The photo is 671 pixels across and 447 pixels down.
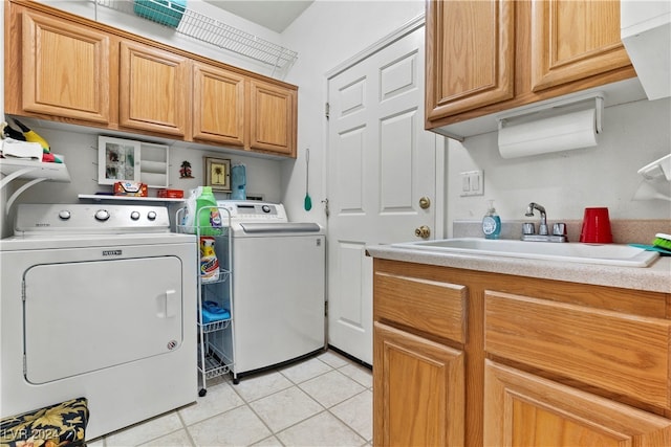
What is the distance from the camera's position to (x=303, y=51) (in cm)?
262

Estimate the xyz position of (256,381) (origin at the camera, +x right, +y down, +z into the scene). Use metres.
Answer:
(-0.49, 0.99, 1.92)

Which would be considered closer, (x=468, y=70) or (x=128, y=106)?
(x=468, y=70)

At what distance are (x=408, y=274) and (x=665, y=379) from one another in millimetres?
594

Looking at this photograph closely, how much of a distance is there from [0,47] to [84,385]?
172cm

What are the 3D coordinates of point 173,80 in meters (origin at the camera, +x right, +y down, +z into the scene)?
(-1.09, -0.96, 2.07)

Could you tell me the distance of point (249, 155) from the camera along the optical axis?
2711mm

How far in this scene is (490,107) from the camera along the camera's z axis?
3.78 feet

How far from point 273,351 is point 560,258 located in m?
1.78

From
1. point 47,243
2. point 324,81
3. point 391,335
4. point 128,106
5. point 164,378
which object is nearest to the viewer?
point 391,335

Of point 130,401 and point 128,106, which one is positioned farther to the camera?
point 128,106

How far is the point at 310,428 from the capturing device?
4.84 ft

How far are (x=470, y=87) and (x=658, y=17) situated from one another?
59 cm

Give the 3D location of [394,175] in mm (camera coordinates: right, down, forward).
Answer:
(359, -292, 1872)

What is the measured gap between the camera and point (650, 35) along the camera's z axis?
0.66m

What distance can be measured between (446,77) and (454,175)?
0.51 meters

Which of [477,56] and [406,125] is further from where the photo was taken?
[406,125]

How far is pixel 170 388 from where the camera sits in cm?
161

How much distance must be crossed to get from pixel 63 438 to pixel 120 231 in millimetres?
1146

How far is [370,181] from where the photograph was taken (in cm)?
202

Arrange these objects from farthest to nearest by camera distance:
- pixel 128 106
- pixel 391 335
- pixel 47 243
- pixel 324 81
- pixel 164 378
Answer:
pixel 324 81
pixel 128 106
pixel 164 378
pixel 47 243
pixel 391 335

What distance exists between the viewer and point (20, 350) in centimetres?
126

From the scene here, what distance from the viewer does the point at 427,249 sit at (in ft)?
3.36
